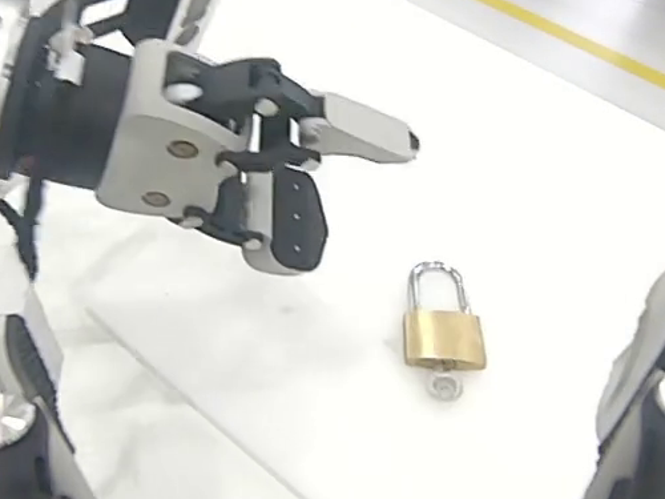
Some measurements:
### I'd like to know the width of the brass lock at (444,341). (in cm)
4.6 centimeters

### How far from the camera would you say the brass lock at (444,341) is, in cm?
36.0 centimeters

